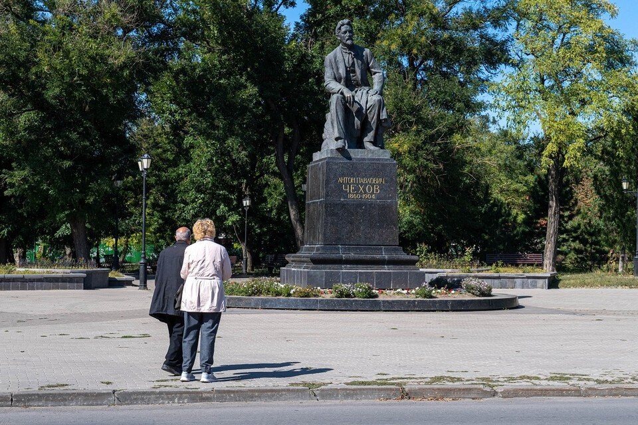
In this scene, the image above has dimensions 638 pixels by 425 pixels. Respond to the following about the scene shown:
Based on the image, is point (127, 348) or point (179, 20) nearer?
point (127, 348)

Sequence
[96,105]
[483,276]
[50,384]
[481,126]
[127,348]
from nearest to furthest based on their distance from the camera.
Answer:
1. [50,384]
2. [127,348]
3. [483,276]
4. [96,105]
5. [481,126]

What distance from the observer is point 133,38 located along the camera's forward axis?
37594 mm

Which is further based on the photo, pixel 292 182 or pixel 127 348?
pixel 292 182

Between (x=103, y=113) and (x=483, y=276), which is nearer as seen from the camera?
(x=483, y=276)

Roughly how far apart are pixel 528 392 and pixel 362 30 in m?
32.2

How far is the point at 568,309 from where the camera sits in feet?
65.5

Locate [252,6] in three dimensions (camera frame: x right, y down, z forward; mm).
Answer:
(-2947, -9106, 38812)

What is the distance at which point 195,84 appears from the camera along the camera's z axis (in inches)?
1508

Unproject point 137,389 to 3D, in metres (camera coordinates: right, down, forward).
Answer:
(-1.75, 1.71, 8.52)

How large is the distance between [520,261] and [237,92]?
1881 centimetres

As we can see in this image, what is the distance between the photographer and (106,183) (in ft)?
116

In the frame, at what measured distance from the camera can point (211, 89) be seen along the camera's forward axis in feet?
124

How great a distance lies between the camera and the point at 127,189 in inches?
1816

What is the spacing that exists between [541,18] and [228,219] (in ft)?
60.4

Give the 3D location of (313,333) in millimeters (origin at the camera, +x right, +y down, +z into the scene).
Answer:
(-89, 1907, 13906)

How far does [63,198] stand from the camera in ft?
115

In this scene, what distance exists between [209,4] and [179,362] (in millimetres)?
28801

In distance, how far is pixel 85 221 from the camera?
37.1 m

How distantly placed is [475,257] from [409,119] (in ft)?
44.8

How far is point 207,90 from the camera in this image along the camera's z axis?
38281 millimetres

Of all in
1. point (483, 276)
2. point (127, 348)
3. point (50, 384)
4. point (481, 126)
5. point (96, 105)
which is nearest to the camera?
point (50, 384)

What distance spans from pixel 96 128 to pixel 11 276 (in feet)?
38.1
